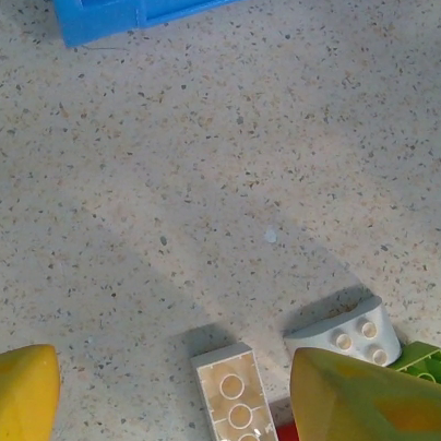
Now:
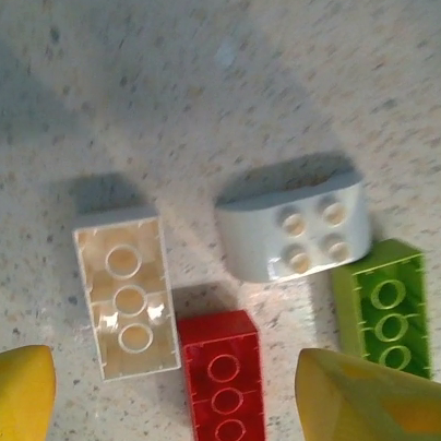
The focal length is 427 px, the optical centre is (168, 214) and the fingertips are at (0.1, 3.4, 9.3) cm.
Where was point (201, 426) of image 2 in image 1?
out of view
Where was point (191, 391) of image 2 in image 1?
out of view
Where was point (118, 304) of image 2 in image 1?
[232, 420]
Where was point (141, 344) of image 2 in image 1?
out of view
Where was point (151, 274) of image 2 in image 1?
[252, 393]
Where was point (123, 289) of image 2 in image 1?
[235, 408]
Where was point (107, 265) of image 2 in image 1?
[221, 391]
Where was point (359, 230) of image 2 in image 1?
[390, 339]
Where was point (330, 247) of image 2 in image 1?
[372, 354]
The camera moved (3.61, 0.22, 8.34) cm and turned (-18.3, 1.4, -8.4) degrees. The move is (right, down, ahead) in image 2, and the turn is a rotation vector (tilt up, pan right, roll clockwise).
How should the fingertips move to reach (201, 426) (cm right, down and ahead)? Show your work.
Same point in image 1: out of view, so can't triangulate
Depth by eye ≈ 18.2 cm
Right of the camera = (x - centre x) * depth / focal length = (201 - 168) * 18.2 / 427 = 1.4 cm
Down from the camera = (y - centre y) * depth / focal length = (426 - 214) * 18.2 / 427 = 9.0 cm
Offset = (right, down, depth) - fingertips = (1.4, 9.0, 18.2) - (0.1, 3.4, 9.3) = (1.3, 5.6, 8.9) cm
Between the fingers? no
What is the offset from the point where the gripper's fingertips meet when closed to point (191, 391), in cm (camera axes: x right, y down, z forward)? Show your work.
Same point in image 1: out of view, so can't triangulate
Depth by eye ≈ 17.4 cm
Right of the camera = (x - centre x) * depth / focal length = (191 - 168) * 17.4 / 427 = 0.9 cm
Down from the camera = (y - centre y) * depth / focal length = (391 - 214) * 17.4 / 427 = 7.2 cm
Offset = (right, down, depth) - fingertips = (0.9, 7.2, 17.4) - (0.1, 3.4, 9.3) = (0.8, 3.8, 8.1) cm
Between the fingers? no
